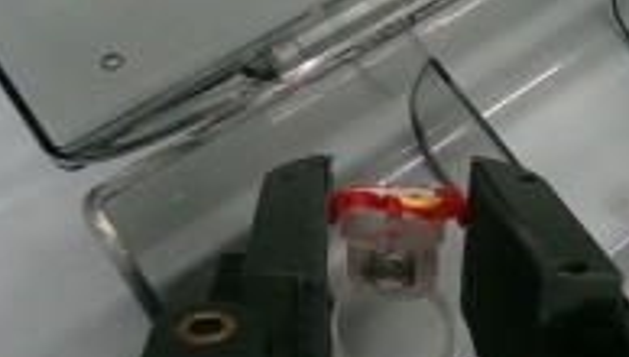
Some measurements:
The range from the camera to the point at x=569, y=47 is 15.4 cm.
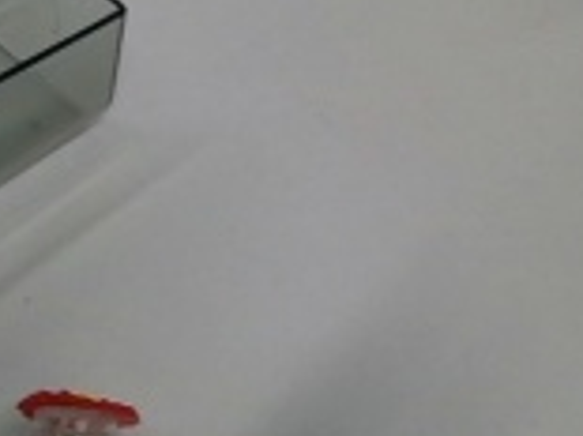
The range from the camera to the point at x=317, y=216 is 22.7 cm.
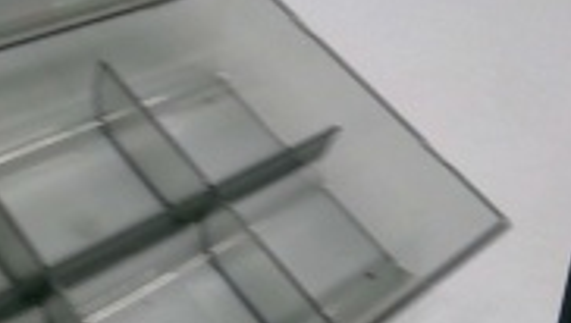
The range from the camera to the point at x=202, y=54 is 26.8 cm.
